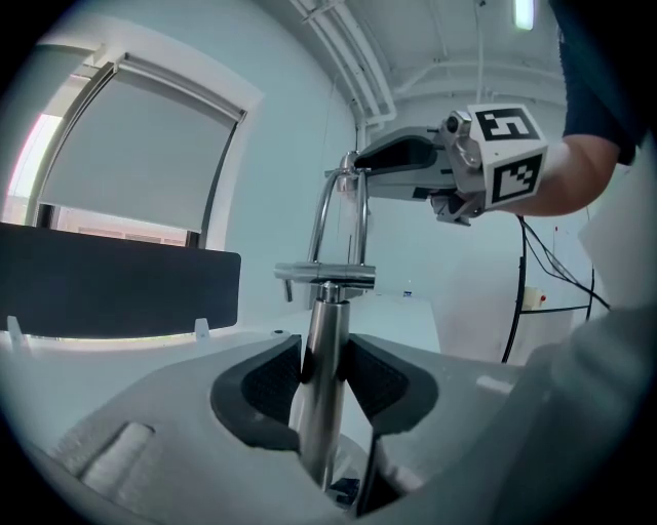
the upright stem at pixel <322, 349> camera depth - 3.7 inches
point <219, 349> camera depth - 13.0 inches
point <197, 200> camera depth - 20.8 inches
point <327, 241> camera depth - 42.3 inches
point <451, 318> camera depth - 45.4 inches
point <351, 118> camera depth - 52.7 inches
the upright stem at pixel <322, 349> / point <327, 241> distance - 39.4 inches
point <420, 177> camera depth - 5.0 inches
